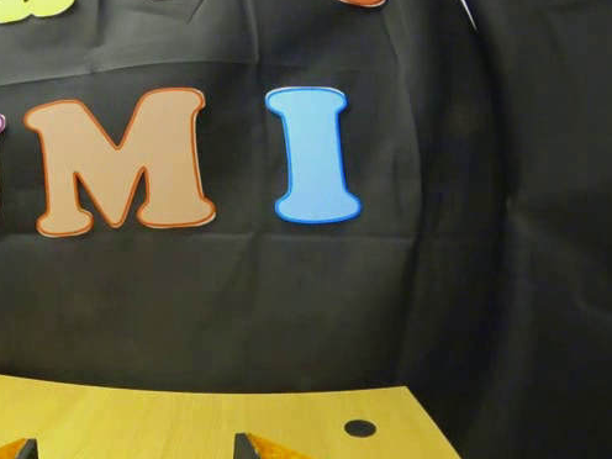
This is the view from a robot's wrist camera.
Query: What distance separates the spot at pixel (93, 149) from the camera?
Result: Its depth is about 717 mm.
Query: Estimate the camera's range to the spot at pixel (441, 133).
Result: Maybe 813 mm.
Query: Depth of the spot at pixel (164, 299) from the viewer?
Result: I'd estimate 722 mm.
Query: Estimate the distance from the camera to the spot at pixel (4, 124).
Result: Looks like 691 mm.
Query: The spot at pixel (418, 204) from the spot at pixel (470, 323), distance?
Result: I get 296 mm.
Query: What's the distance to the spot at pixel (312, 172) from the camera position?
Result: I'd say 773 mm.
